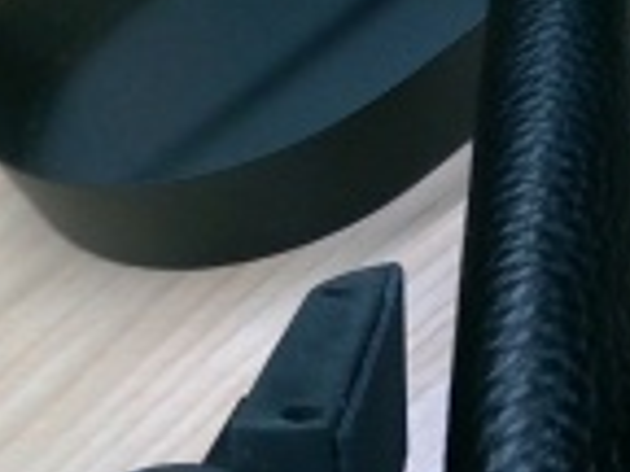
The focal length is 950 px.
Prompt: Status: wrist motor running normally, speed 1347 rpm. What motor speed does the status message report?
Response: The reported motor speed is 1347 rpm.

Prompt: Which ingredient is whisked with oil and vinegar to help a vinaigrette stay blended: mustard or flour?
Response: Mustard

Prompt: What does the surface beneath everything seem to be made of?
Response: Light wood or wood-look laminate

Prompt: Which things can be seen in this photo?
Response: A dark shallow container with a bluish inside, a thick black textured tube, and a black gripper finger are seen over a pale surface with streaky grain.

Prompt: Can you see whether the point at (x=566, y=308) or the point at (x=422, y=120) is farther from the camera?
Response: The point at (x=422, y=120)

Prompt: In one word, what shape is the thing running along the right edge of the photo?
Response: Cylindrical

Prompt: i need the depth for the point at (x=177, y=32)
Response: Approximately 320 millimeters

